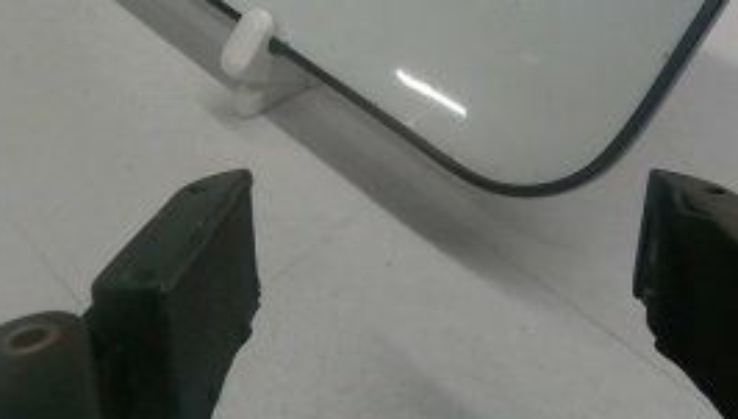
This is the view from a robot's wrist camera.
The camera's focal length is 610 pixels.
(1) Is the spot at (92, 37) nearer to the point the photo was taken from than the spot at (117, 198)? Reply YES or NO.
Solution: NO
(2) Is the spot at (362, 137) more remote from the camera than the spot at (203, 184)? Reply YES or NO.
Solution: YES
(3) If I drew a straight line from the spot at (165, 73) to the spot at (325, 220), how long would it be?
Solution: approx 4 inches
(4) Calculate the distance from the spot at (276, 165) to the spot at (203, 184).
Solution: I get 4 inches.
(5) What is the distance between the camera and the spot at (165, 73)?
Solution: About 9 inches.
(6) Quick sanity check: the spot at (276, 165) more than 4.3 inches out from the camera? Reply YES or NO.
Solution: YES
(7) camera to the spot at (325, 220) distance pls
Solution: 7 inches, roughly.
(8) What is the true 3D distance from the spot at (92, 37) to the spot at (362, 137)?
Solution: ~5 inches
